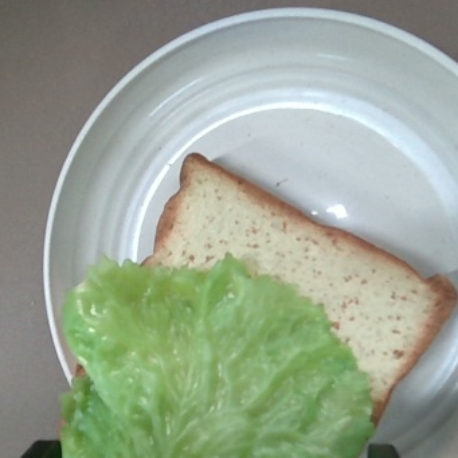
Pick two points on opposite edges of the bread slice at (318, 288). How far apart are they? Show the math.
Real size ≈ 11.2 cm
Endpoints: (177, 193), (421, 357)
Apparent size = sqrt((421 - 177)^2 + (357 - 193)^2) = 294 px
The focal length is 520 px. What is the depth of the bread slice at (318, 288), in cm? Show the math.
Distance from the camera = focal length * real size / apparent size = 520 * 11.2 / 294 = 19.8 cm
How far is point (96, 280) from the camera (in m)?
0.184
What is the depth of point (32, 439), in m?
0.263
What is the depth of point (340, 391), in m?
0.182
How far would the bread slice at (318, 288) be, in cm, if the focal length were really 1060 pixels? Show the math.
Distance from the camera = focal length * real size / apparent size = 1060 * 11.2 / 294 = 40.4 cm
